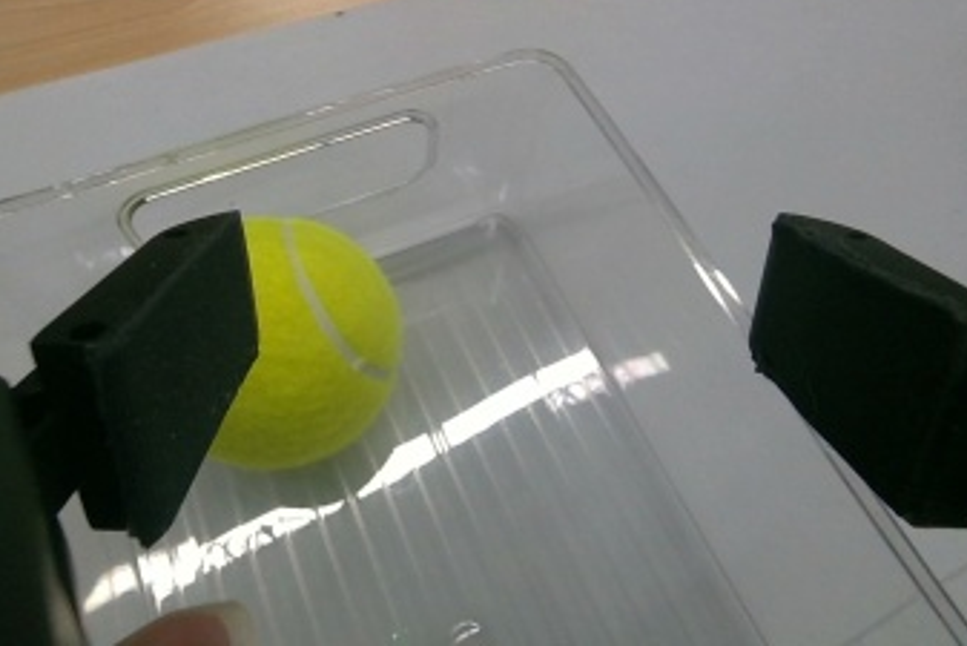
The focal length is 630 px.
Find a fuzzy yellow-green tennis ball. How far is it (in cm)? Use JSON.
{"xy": [305, 409], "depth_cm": 15.0}
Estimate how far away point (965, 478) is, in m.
0.07
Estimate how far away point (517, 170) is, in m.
0.25
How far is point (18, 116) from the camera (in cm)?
24.2
